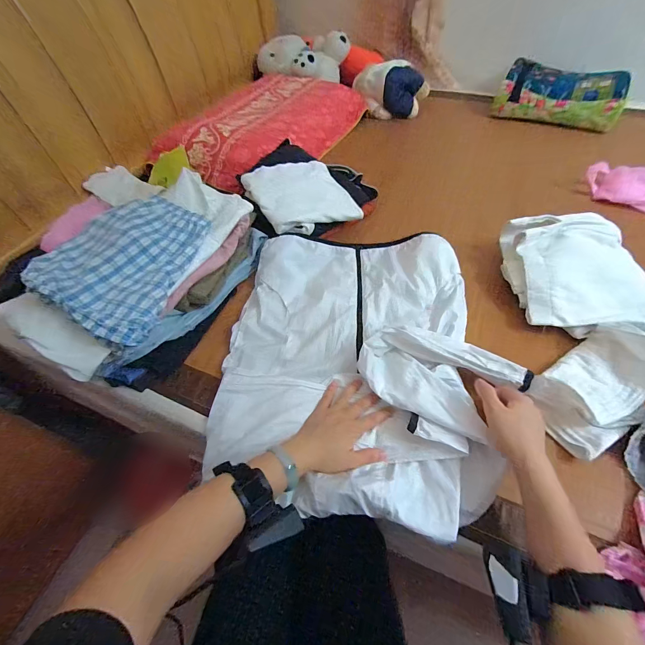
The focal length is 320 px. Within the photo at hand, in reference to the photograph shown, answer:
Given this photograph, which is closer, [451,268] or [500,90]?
[451,268]

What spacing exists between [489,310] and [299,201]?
0.424 m

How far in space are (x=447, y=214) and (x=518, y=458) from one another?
1.880 feet

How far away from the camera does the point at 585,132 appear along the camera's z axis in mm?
972

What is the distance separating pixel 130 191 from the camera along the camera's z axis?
2.737 ft

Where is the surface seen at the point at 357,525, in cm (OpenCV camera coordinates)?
(5.7, 32.9, 50.6)

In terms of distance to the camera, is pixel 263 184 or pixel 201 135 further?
pixel 201 135

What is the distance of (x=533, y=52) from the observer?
1.270 metres

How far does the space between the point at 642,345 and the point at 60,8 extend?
1264mm

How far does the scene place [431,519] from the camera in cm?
35.5

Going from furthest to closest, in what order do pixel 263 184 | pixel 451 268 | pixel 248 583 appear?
pixel 263 184, pixel 451 268, pixel 248 583

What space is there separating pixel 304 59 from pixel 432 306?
0.999 metres

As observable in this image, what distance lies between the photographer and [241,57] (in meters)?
1.160

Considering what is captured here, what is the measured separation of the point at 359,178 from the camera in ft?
2.678

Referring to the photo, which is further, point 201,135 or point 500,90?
point 500,90

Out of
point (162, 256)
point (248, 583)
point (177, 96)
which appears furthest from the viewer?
point (177, 96)

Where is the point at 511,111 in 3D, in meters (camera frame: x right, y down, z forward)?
(0.589, -0.655, 1.025)

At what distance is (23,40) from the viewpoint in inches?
25.60

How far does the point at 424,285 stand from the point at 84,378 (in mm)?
556

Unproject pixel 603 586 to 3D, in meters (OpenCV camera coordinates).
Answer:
(0.238, 0.224, 0.266)

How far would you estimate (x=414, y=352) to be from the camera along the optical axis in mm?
488

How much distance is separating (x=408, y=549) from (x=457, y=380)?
26.8 centimetres

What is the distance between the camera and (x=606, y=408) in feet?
1.455
